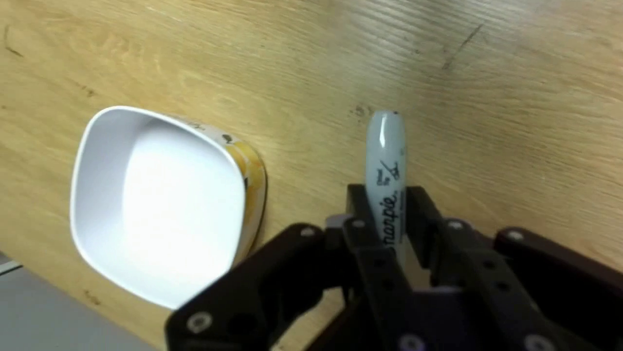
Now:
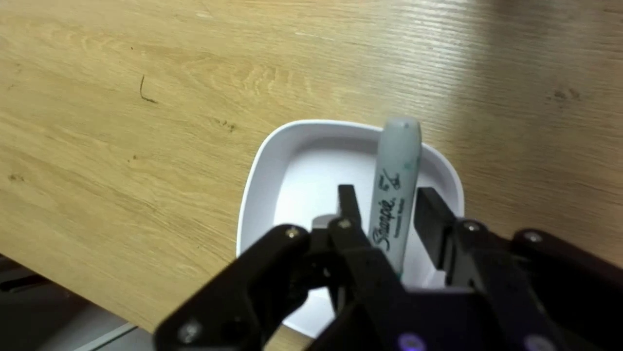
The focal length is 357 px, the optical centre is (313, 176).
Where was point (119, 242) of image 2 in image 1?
out of view
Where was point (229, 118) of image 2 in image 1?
[88, 83]
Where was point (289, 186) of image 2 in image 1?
[138, 157]
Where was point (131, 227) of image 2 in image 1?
[4, 173]
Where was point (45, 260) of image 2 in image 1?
out of view
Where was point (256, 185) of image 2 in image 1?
[90, 158]
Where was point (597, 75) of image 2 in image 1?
[390, 97]
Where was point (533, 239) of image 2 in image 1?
on the gripper
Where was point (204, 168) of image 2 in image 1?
[66, 128]
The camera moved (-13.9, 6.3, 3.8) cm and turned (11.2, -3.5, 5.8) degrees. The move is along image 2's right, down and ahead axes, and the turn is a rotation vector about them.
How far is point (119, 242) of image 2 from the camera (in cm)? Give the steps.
In image 1: out of view, so can't triangulate
Depth ~ 43.0 cm
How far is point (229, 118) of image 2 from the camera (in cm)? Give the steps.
In image 1: (88, 83)
Lens distortion: small
With the camera's turn undone = (88, 83) rotated by (-11.2, 3.5, -5.8) degrees = (118, 177)
Disparity in x = 118 - 229 = -111 px
Pixels from centre = 118 - 313 = -195 px
Depth = (focal length * move right - pixels from centre * move ahead) / disparity = (357 * (-13.9) - (-195) * 3.8) / (-111) = (-4962.3 - (-741)) / (-111) = -4221.3 / (-111) = 38.0 cm
